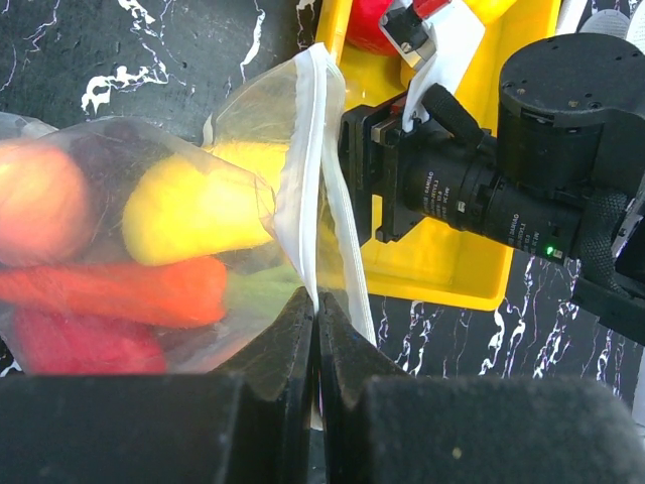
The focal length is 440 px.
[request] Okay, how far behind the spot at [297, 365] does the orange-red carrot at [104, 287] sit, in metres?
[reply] 0.159
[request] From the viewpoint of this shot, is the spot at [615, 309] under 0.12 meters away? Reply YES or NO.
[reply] NO
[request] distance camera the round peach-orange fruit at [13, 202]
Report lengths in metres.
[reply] 0.241
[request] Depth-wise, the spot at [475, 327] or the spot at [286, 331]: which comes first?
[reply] spot at [286, 331]
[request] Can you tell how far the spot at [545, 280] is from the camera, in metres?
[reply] 0.574
